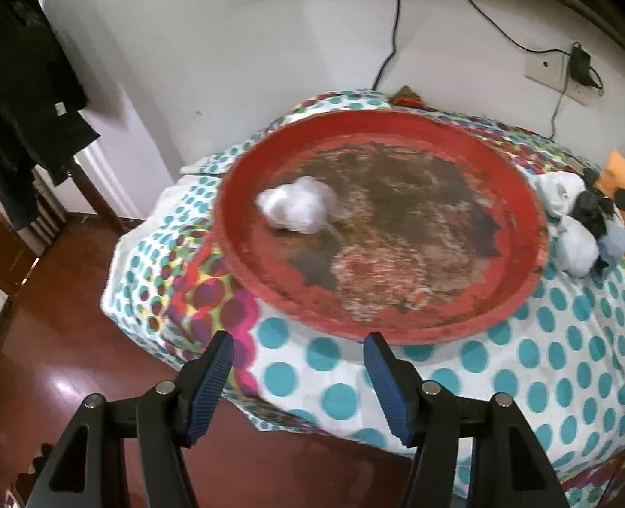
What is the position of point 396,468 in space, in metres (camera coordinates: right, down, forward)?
(0.241, 0.578, 0.513)

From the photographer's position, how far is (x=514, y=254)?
19.4cm

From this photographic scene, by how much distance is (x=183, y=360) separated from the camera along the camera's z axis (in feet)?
1.23

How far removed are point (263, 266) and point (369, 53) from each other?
1.437 ft

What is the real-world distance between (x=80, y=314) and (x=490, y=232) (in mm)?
1604

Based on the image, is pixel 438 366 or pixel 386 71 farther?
pixel 386 71

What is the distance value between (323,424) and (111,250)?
159.1 cm

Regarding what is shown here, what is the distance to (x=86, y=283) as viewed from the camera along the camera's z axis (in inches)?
42.72

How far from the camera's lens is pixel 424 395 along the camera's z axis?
0.07 meters

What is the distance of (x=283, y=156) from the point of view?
1.071ft

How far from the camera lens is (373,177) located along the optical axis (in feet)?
0.94

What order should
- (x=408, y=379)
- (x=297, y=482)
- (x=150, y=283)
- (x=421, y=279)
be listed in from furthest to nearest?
(x=297, y=482)
(x=150, y=283)
(x=421, y=279)
(x=408, y=379)

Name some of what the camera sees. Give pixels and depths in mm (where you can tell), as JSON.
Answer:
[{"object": "black bag", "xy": [593, 213]}, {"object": "single white balled sock", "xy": [298, 211], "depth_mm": 211}, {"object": "wooden floor", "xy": [66, 355]}]

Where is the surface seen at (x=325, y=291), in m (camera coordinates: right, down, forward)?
(0.010, 0.029, 0.201)

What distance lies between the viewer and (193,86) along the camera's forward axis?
0.52 m

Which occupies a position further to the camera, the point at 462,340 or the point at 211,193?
the point at 211,193

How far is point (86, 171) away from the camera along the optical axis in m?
0.97

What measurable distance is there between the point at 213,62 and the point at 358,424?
0.68 metres
